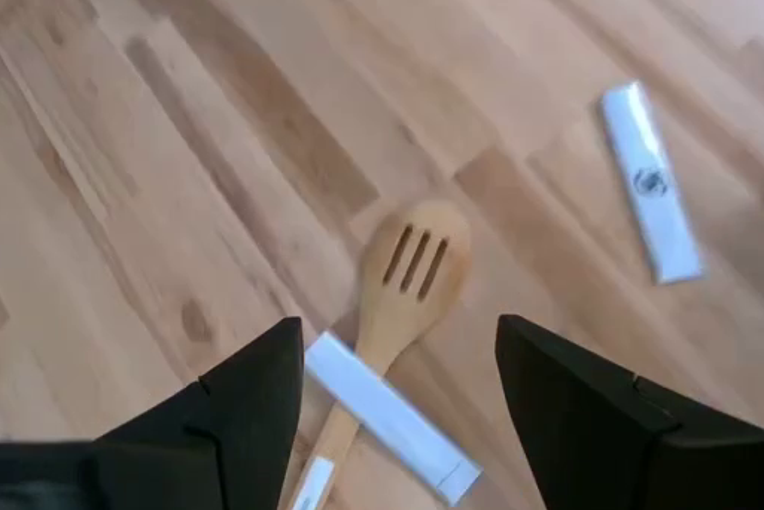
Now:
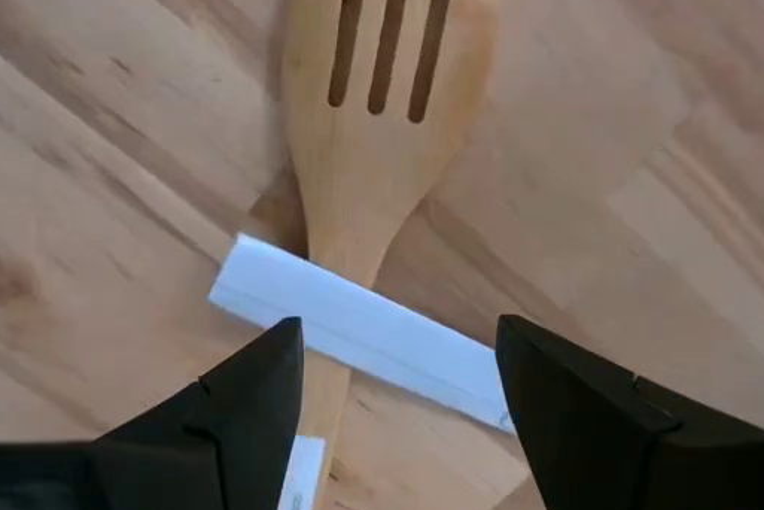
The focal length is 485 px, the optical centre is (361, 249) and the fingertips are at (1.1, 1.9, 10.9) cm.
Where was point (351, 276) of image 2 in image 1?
[373, 368]
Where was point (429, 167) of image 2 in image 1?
[422, 323]
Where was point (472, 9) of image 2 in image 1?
[456, 256]
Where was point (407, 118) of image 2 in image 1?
[416, 298]
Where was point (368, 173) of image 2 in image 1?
[393, 318]
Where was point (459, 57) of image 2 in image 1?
[446, 274]
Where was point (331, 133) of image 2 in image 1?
[380, 295]
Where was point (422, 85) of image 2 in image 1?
[426, 284]
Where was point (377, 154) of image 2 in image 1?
[399, 310]
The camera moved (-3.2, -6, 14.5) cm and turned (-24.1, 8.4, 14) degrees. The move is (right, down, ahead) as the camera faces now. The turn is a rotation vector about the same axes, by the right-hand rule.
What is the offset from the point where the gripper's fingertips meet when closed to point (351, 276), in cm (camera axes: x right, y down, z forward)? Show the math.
Same point in image 1: (373, 368)
Lens distortion: small
Corrected for the turn = (373, 368) rotated by (24.1, -8.4, -14) degrees = (305, 165)
Shift in y = 165 − 276 = -111 px
Pixels from centre = 165 − 249 = -84 px
Depth = (focal length × move down − pixels from centre × move ahead) ÷ shift = (485 × (-6) − (-84) × 14.5) ÷ (-111) = (-2910 − (-1218)) ÷ (-111) = -1692 ÷ (-111) = 15.2 cm
Right of the camera = (x − centre x) × depth ÷ focal length = (351 − 361) × 15.2 ÷ 485 = -0.3 cm
Down from the camera = (y − centre y) × depth ÷ focal length = (276 − 249) × 15.2 ÷ 485 = 0.8 cm
From the fingertips = (right, down, depth) − fingertips = (-0.3, 0.8, 15.2) − (1.1, 1.9, 10.9) = (-1.4, -1.1, 4.3) cm
Between the fingers? no
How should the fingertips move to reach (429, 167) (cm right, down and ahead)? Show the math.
Same point in image 1: (422, 323)
Lens distortion: small
Corrected for the turn = (422, 323) rotated by (24.1, -8.4, -14) degrees = (342, 108)
Shift in x = 342 − 429 = -87 px
Pixels from centre = 342 − 361 = -19 px
Depth = (focal length × move right − pixels from centre × move ahead) ÷ shift = (485 × (-3.2) − (-19) × 14.5) ÷ (-87) = (-1552 − (-275.5)) ÷ (-87) = -1276.5 ÷ (-87) = 14.7 cm
Right of the camera = (x − centre x) × depth ÷ focal length = (429 − 361) × 14.7 ÷ 485 = 2.1 cm
Down from the camera = (y − centre y) × depth ÷ focal length = (167 − 249) × 14.7 ÷ 485 = -2.5 cm
From the fingertips = (right, down, depth) − fingertips = (2.1, -2.5, 14.7) − (1.1, 1.9, 10.9) = (1.0, -4.4, 3.8) cm
Between the fingers? no
